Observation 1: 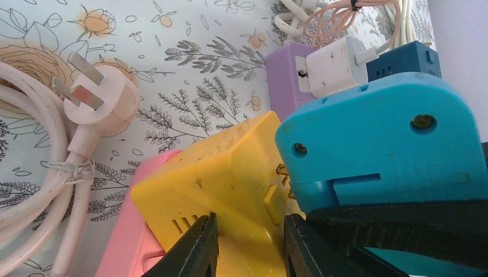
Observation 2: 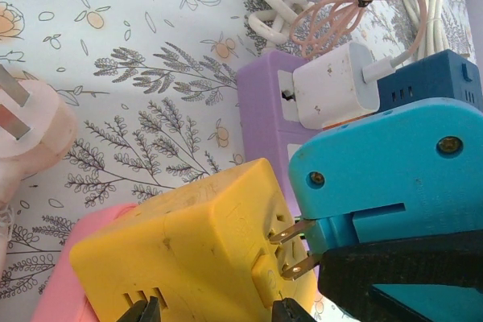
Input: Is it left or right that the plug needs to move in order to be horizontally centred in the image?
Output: Right
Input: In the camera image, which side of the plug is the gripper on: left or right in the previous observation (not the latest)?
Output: Right
